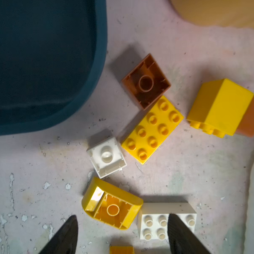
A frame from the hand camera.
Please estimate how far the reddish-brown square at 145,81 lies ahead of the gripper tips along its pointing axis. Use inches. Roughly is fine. Roughly 3 inches ahead of the tips.
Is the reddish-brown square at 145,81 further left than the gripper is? No.
